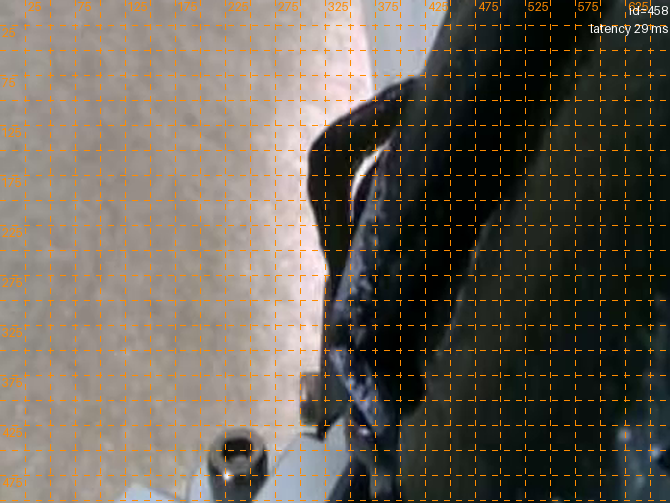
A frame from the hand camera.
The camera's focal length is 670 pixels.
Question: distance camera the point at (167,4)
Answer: It's 43.2 centimeters away.

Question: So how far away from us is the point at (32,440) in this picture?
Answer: The depth is 35.7 centimeters.

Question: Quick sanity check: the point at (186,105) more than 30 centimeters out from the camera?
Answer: Yes

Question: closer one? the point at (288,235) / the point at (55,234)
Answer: It's the point at (55,234).

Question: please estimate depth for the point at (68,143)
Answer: Estimated at 38.6 centimeters.

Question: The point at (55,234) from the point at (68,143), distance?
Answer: roughly 4.0 centimeters

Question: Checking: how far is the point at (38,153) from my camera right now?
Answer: I'd estimate 37.6 centimeters.

